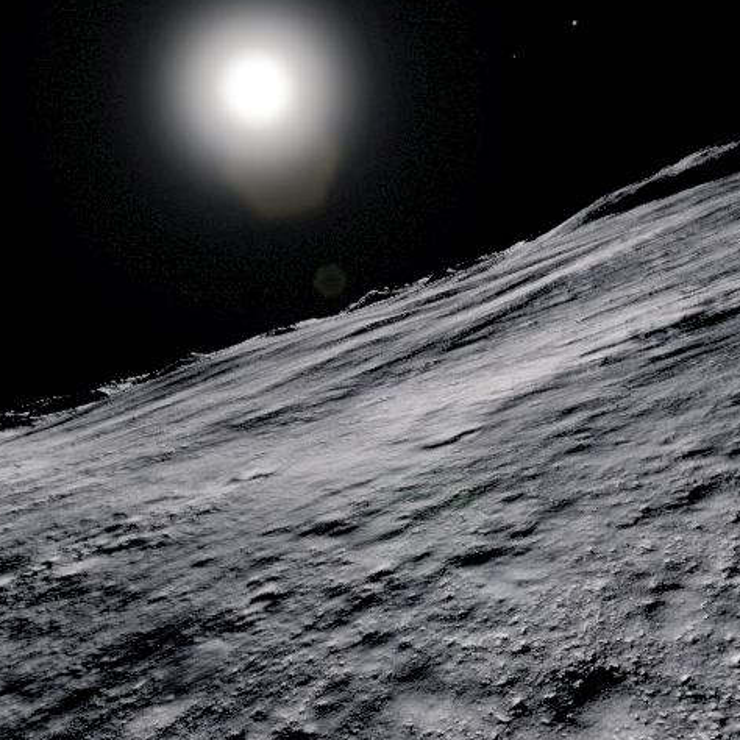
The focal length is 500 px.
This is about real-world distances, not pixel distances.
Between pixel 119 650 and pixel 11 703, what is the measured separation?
7.09 ft

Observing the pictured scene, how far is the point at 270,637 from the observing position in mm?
9155

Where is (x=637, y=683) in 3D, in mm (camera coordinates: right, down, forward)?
(2851, 3326, 5741)

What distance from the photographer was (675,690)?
550 centimetres

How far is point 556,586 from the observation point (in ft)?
25.1

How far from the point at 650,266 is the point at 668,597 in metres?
27.9

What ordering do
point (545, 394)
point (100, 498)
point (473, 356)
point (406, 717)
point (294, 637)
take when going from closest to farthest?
1. point (406, 717)
2. point (294, 637)
3. point (545, 394)
4. point (100, 498)
5. point (473, 356)

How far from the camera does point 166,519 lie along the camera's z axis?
717 inches

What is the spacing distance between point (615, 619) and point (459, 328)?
31.6 m

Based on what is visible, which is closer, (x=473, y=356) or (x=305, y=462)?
(x=305, y=462)

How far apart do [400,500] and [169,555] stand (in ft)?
24.1

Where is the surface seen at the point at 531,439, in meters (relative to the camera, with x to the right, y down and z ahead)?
(4.15, 1.76, 13.29)

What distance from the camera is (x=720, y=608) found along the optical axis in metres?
6.24

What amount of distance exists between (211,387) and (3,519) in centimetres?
4143

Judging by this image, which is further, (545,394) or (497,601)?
(545,394)

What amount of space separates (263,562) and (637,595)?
26.9 ft

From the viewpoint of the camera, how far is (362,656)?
7800mm

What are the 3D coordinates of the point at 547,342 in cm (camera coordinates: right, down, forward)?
(836, -136, 2402)

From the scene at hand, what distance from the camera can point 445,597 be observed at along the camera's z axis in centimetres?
836

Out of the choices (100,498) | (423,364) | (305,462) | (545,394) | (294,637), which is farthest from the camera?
(423,364)

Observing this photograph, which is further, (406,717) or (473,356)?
(473,356)

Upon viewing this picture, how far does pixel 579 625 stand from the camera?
678cm

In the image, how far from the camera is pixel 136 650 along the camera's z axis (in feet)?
34.5
